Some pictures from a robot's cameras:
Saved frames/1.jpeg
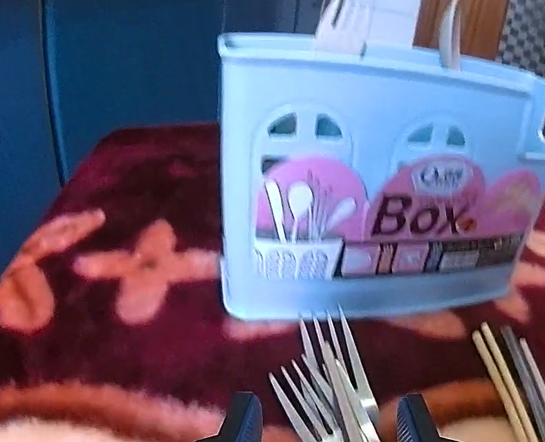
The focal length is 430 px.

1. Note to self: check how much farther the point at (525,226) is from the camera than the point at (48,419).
approximately 6.7 cm
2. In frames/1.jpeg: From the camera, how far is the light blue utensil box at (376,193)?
approximately 19.3 cm
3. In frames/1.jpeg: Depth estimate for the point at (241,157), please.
approximately 18.6 cm
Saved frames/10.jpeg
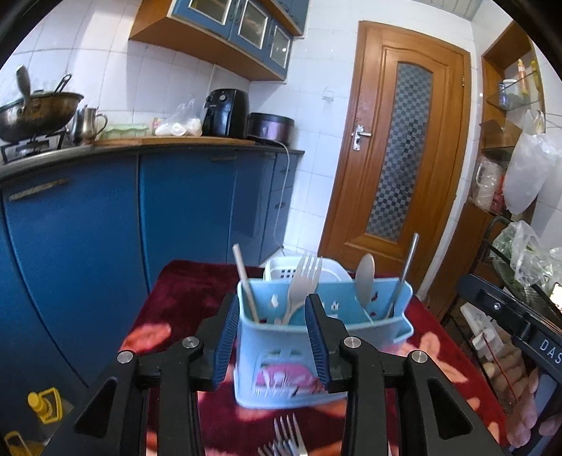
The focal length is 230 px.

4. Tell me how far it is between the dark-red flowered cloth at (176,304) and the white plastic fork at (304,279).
approximately 23.7 cm
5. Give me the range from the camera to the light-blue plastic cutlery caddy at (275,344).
approximately 15.5 cm
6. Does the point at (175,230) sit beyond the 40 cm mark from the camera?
yes
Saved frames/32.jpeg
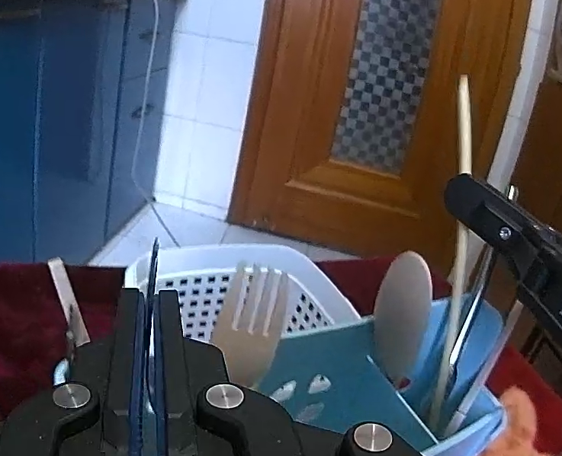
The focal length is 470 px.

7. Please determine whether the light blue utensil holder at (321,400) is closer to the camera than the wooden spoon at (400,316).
no
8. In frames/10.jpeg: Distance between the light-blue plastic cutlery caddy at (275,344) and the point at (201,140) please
approximately 66.1 cm
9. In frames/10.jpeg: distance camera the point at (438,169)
approximately 120.8 cm
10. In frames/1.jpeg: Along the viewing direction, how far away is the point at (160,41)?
approximately 76.9 cm
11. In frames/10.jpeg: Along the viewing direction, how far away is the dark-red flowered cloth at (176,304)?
approximately 32.5 cm
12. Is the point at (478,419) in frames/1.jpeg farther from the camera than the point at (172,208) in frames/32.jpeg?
no
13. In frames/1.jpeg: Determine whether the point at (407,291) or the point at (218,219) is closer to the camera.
the point at (407,291)
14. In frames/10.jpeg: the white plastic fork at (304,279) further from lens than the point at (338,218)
no
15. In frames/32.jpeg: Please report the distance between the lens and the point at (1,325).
approximately 29.8 cm
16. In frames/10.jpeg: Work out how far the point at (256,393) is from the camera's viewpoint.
approximately 18.1 cm
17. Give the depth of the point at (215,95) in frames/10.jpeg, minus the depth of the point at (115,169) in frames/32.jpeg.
-27.7 cm
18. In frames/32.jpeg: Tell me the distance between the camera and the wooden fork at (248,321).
approximately 15.6 cm
